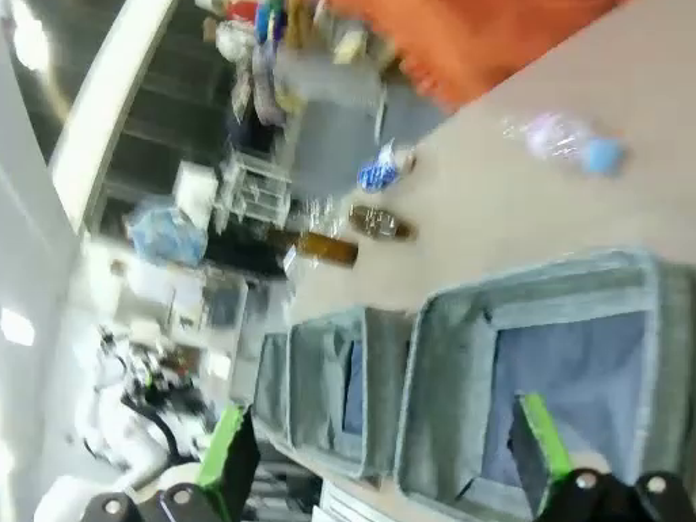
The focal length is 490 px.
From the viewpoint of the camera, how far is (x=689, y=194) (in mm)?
325

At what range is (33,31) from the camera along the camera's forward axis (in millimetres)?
3525

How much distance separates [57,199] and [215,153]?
237.7 centimetres

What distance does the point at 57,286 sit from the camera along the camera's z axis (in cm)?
505.7

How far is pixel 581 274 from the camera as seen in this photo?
0.34m

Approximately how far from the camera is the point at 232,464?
0.12 meters

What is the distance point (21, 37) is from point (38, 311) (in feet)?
9.04

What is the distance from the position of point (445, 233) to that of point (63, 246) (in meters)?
5.56

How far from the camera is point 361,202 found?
39.54 inches

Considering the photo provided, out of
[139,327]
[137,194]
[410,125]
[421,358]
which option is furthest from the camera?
[137,194]

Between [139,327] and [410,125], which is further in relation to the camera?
[139,327]

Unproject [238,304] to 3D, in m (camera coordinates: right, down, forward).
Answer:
(-0.592, 0.232, 2.567)

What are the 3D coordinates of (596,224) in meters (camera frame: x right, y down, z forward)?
(0.234, -0.035, 0.418)

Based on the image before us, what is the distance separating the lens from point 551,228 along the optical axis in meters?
0.47

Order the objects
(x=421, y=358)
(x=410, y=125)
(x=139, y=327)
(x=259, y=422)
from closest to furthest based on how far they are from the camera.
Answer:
1. (x=421, y=358)
2. (x=259, y=422)
3. (x=410, y=125)
4. (x=139, y=327)

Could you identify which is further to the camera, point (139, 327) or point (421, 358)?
point (139, 327)

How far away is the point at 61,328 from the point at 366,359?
5.71 meters

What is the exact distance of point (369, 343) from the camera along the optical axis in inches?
22.74

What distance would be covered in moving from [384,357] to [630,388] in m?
0.31

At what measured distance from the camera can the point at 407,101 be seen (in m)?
3.11

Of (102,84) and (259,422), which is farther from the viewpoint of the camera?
(102,84)

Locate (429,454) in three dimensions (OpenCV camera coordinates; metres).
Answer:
(0.084, 0.205, 0.481)

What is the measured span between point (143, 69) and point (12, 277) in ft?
11.70
